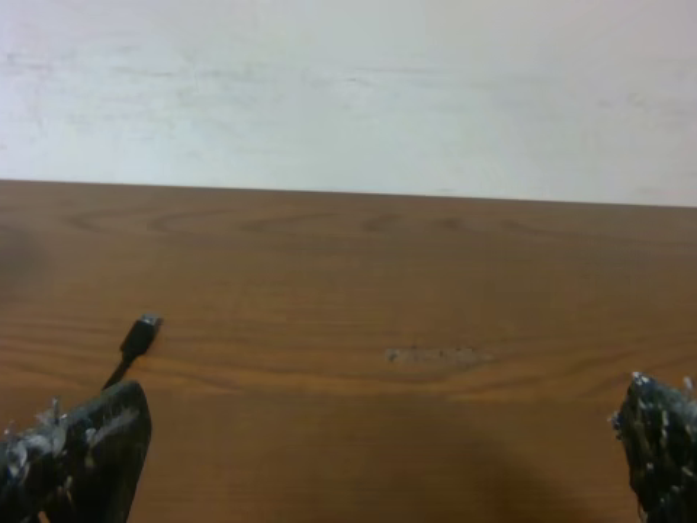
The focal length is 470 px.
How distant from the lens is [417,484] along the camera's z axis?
0.263 meters

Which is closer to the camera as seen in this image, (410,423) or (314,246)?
(410,423)

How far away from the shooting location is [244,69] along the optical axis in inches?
21.01

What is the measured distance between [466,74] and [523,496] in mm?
440

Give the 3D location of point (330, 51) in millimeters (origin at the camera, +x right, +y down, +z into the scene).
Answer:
(-19, -232, 520)

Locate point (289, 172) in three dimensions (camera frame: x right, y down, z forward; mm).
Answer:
(-72, -112, 594)

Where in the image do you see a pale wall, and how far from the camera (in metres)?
[379, 87], 0.538 metres

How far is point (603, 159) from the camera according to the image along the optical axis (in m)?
0.572

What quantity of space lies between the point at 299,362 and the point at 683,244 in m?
0.452

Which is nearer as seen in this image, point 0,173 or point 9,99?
point 9,99

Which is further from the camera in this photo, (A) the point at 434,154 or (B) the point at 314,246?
(A) the point at 434,154

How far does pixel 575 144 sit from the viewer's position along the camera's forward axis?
0.564 meters

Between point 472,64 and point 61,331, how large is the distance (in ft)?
1.569

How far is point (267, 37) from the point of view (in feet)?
1.692

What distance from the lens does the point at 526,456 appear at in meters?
0.277

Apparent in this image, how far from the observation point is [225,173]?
1.965 ft

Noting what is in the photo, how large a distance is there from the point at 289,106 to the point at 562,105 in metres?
0.322

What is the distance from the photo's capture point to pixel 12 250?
1.552ft

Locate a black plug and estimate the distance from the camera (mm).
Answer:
(140, 334), 363 mm
